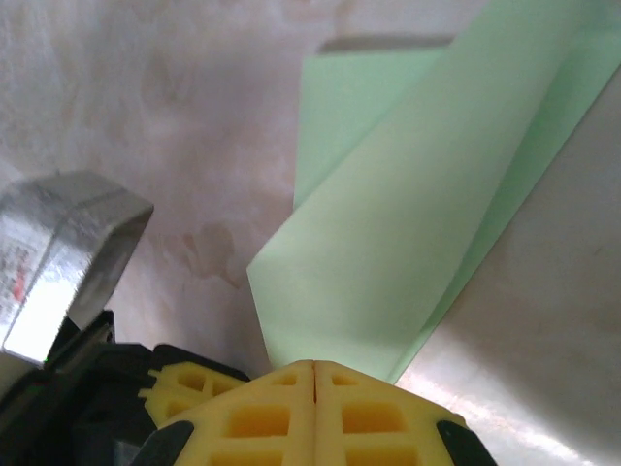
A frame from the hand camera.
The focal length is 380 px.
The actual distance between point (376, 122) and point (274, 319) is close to eight centimetres.
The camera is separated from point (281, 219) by fourteen centimetres.
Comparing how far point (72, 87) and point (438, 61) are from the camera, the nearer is point (438, 61).
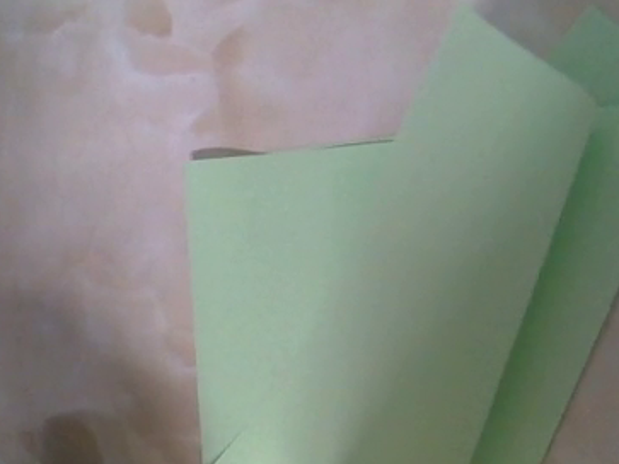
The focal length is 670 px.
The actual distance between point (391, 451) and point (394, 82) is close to five centimetres.
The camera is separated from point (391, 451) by ten centimetres.
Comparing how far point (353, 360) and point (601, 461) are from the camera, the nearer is point (601, 461).
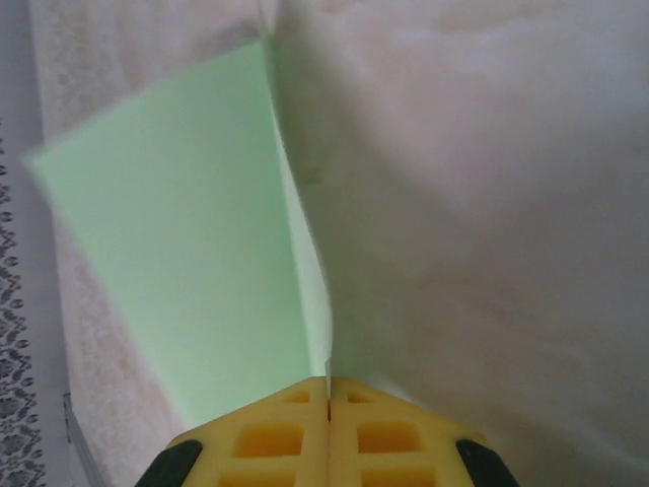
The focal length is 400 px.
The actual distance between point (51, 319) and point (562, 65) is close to sixty-seven centimetres.
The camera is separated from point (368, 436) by seven centimetres.
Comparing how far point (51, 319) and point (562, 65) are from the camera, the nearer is point (562, 65).
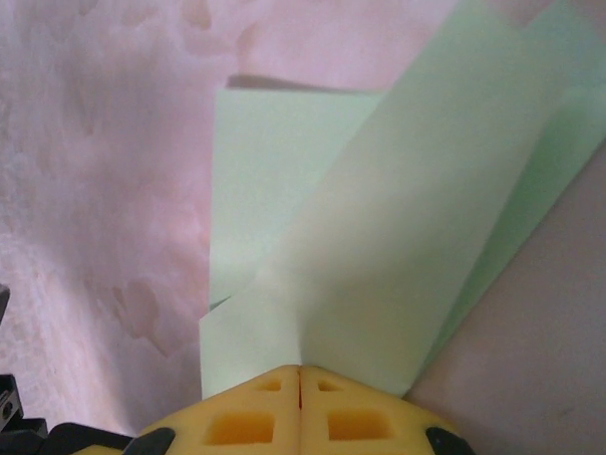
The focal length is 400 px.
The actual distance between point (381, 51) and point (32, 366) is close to thirty-six centimetres.
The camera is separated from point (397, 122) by seven centimetres.
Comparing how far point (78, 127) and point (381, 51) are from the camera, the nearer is point (381, 51).
